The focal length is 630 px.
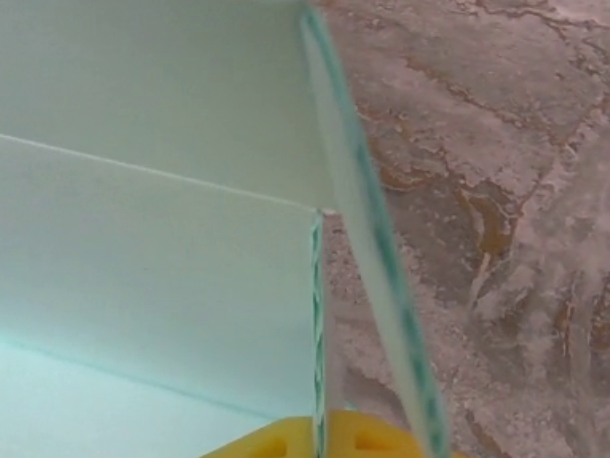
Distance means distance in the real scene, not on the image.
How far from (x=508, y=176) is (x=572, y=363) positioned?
0.237 ft

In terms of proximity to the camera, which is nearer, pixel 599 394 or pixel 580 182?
pixel 599 394

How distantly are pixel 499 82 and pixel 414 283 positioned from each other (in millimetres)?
95

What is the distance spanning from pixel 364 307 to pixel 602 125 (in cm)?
12.1

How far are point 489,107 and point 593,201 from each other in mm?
55

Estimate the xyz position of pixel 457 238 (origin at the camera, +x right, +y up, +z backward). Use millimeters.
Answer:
(56, -3, -230)

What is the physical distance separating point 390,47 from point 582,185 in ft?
0.318

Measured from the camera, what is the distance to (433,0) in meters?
0.273

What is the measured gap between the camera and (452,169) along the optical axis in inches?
9.47

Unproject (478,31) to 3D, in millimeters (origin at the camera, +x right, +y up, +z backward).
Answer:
(75, 85, -265)

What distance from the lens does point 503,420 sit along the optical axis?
0.205m

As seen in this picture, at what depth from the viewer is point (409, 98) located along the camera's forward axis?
254 mm

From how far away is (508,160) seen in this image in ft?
0.790

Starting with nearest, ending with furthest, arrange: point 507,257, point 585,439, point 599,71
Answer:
point 585,439
point 507,257
point 599,71

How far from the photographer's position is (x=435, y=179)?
239mm

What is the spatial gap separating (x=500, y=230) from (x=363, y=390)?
0.078 m

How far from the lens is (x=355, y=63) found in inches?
10.32

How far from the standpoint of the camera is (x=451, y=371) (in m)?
0.212

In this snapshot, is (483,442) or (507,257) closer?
(483,442)

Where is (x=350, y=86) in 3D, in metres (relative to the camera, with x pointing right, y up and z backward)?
(0.019, 0.059, -0.258)

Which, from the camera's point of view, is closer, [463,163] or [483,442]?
[483,442]

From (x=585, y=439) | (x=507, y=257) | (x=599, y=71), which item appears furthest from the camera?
(x=599, y=71)

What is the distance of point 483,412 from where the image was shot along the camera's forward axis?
0.206 m
